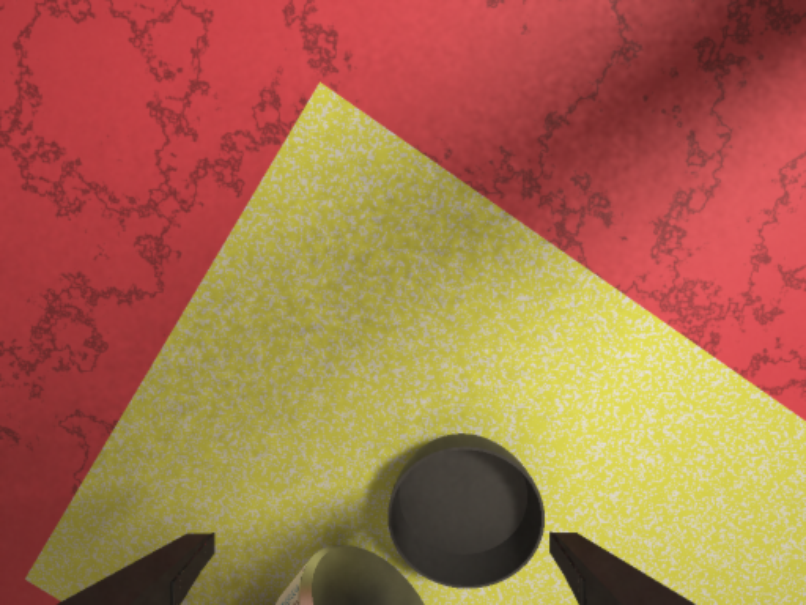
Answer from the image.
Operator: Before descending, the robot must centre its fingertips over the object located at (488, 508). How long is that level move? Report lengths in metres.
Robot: 0.062
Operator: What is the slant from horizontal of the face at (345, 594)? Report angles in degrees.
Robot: 90
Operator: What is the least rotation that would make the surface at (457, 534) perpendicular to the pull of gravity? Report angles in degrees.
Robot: 0
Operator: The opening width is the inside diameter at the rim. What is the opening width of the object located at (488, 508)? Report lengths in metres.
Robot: 0.076
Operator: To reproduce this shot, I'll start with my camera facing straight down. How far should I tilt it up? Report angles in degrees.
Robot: 11
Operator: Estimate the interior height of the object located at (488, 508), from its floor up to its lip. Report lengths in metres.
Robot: 0.020
